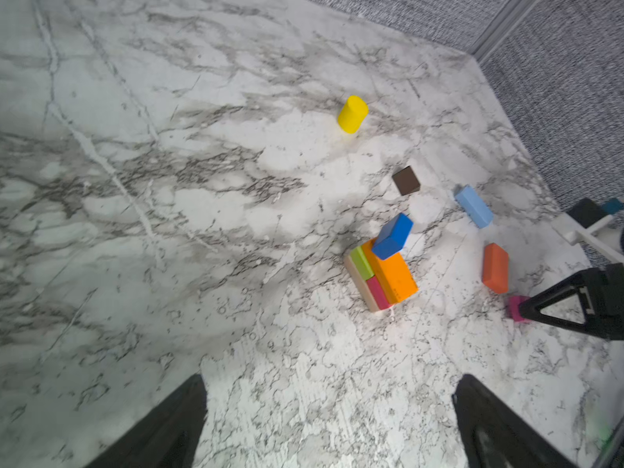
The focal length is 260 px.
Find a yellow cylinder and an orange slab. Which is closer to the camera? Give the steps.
Yellow cylinder: at (354, 112), depth ≈ 32.2 cm
Orange slab: at (391, 269), depth ≈ 23.6 cm
Comparison: 23.6 < 32.2
Closer to the camera: orange slab
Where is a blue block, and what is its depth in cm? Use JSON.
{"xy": [393, 234], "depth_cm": 21.3}
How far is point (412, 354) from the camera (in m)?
0.265
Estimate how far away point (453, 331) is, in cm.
29.9
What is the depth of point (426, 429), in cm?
24.3
